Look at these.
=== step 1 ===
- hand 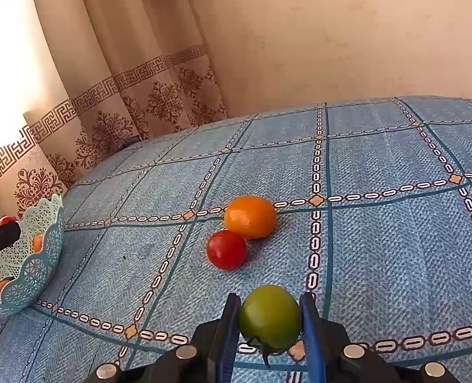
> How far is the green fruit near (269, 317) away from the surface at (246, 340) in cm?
Around 1.7 centimeters.
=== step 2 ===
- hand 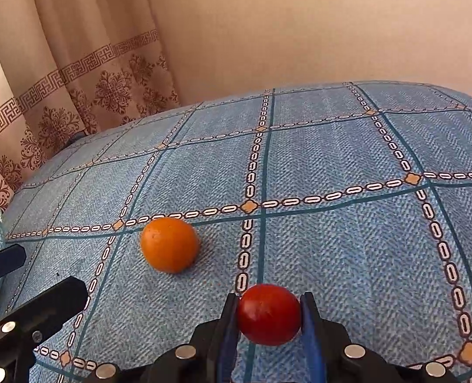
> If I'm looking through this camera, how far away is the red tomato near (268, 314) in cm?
Roughly 9.8 centimeters from the viewpoint.
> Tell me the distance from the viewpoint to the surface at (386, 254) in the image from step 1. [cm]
Around 15.4 centimeters.
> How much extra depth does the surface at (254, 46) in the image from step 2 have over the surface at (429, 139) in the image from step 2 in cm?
Estimated 69.8 centimeters.
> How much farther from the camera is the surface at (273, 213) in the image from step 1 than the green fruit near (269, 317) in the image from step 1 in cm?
About 10.1 centimeters further away.
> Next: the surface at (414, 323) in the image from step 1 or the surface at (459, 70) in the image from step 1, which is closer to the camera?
Should be the surface at (414, 323) in the image from step 1.
